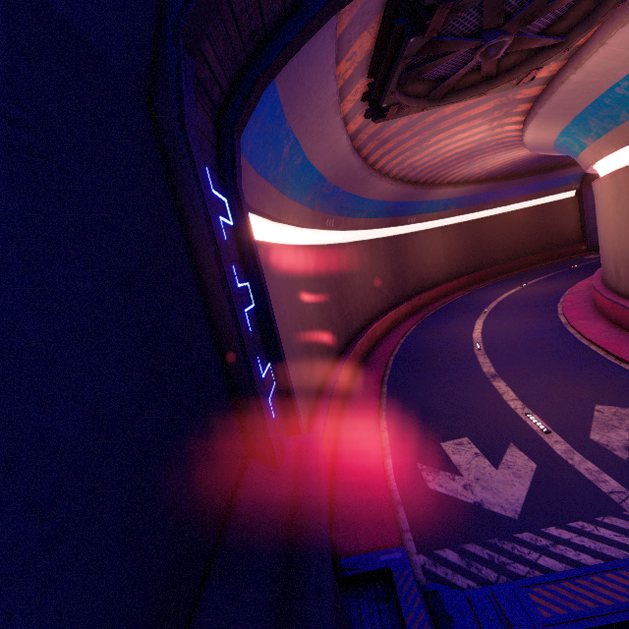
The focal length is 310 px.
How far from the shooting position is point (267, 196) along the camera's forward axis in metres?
9.46

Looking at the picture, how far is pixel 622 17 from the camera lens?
8.62 meters

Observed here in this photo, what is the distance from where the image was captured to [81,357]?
60.9 inches

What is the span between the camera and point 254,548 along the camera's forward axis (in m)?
2.60

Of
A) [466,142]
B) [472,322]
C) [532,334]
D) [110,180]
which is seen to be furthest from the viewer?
[472,322]

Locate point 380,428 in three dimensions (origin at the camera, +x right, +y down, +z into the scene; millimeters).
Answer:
(2571, 4399, 12188)

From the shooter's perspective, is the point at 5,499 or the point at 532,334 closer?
the point at 5,499

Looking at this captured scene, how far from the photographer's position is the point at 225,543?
8.13 feet

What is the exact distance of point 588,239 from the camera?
1657 inches

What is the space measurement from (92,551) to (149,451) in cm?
57

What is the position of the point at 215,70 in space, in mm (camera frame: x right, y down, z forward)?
(-1359, -3361, 4328)

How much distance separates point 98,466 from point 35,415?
41 cm

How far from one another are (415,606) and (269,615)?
493 centimetres

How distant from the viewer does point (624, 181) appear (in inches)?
567

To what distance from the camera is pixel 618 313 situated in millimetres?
15758

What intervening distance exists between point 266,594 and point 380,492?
7342 mm

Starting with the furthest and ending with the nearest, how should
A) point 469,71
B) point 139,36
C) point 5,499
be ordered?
point 469,71, point 139,36, point 5,499

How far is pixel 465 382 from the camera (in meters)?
14.2

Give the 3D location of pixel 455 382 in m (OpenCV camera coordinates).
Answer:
(6.47, 3.13, 14.43)

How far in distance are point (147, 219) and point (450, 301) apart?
3357 centimetres

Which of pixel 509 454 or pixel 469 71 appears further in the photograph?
pixel 469 71

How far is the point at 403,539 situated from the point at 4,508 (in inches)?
330
